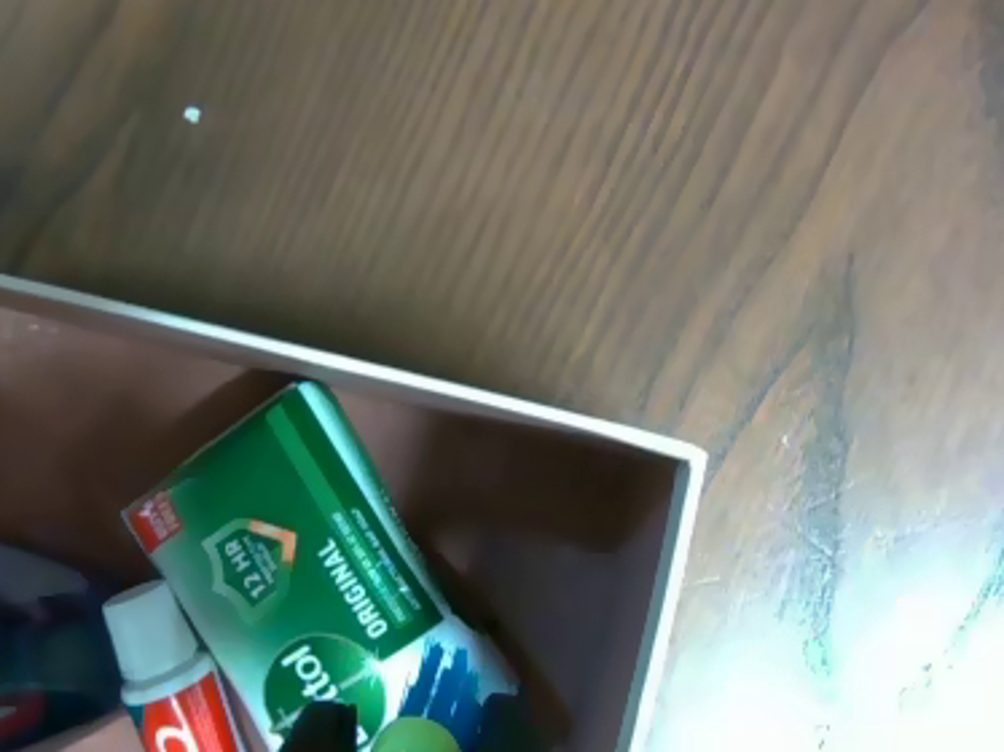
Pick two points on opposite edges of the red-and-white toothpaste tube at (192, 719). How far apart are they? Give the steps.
Physical size ≈ 2.0 cm
Opposite edges: (142, 741), (226, 706)
Size in the image = √((226 − 142)² + (741 − 706)²) = 91 px
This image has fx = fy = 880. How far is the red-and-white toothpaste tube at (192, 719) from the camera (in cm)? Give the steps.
Distance = focal length × physical size ÷ size in the image = 880 × 2.0 ÷ 91 = 19.3 cm
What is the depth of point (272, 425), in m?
0.19
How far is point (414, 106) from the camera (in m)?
0.22
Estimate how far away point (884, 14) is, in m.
0.20
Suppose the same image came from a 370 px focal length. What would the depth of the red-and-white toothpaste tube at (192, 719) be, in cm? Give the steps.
Distance = focal length × physical size ÷ size in the image = 370 × 2.0 ÷ 91 = 8.1 cm
